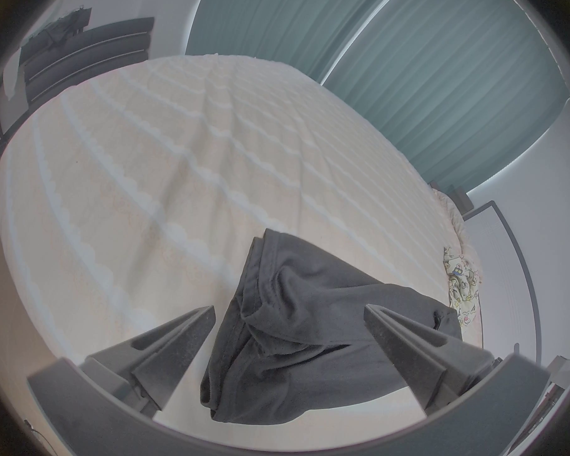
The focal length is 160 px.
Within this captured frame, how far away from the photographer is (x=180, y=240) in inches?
5.39

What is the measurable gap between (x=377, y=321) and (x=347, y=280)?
5.01 inches

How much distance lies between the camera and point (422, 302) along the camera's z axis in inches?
9.67

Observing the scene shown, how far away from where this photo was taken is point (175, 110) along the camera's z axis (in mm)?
206

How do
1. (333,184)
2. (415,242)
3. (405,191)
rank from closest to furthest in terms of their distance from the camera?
(333,184), (415,242), (405,191)

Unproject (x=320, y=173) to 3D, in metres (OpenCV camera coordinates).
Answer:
(0.067, -0.103, 0.294)

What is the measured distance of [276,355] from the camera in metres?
0.113

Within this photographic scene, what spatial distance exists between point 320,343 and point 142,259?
7.00 inches

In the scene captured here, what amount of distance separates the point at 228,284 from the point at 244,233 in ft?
0.183

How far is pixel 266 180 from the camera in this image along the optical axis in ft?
0.721

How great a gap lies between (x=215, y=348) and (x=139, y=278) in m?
0.084

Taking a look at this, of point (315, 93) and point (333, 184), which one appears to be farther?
point (315, 93)

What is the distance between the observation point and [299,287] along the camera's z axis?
153 mm

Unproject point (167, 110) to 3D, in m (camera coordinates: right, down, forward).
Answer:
(-0.196, -0.195, 0.199)

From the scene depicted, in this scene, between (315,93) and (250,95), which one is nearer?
(250,95)

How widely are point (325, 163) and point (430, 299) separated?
389mm

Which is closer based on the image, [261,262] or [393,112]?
[261,262]

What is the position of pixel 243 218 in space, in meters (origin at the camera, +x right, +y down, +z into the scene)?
(-0.046, -0.010, 0.178)

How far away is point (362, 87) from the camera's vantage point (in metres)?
0.983

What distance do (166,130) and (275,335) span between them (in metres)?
0.286

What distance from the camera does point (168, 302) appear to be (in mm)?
109

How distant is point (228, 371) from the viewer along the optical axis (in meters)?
0.092

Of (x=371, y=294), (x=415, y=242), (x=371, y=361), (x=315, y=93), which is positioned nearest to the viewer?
(x=371, y=361)
